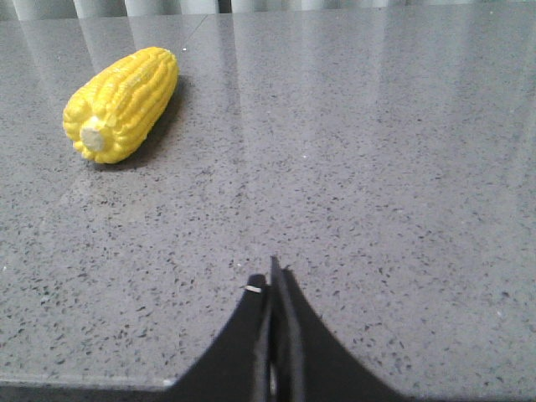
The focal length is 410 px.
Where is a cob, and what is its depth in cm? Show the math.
Pixel: (122, 104)
Edge pixels: (100, 72), (149, 132)
Size in pixels = √((149 - 100)² + (132 - 72)²) = 77 px
Physical size ≈ 5.2 cm
Depth = focal length × physical size / size in pixels = 410 × 5.2 / 77 = 27.7 cm
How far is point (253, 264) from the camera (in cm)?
19.6
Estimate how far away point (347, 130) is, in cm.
30.7
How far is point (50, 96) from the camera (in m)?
0.393
